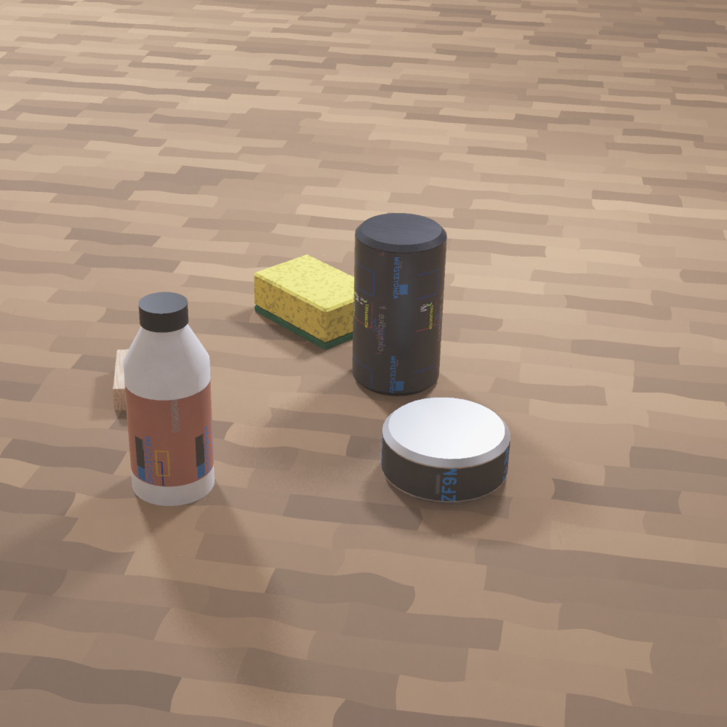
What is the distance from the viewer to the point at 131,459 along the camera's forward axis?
33.24 inches

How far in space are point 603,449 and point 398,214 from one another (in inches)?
8.90

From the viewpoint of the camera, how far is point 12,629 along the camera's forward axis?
28.93 inches

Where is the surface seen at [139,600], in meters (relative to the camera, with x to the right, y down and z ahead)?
(-0.130, 0.137, 0.760)

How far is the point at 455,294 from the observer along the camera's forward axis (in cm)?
112.6

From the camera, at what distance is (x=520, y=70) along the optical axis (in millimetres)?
1720

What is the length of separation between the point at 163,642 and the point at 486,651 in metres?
0.179

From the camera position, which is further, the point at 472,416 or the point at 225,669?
the point at 472,416

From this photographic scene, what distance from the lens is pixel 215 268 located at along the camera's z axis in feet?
3.809

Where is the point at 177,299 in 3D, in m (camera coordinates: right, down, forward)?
(-0.115, -0.039, 0.806)

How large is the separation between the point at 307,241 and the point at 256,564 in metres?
0.488

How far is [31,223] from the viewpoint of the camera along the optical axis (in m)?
1.241

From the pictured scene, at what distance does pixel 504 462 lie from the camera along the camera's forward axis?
0.857 metres

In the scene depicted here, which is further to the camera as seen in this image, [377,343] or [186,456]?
[377,343]

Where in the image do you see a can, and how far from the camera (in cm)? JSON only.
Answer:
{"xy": [398, 303], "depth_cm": 93.0}

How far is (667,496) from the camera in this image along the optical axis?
86.5cm

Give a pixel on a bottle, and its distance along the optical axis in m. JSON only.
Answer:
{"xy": [169, 405], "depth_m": 0.807}

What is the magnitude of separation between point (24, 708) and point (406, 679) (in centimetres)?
20.1

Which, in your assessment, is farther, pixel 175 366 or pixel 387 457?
pixel 387 457
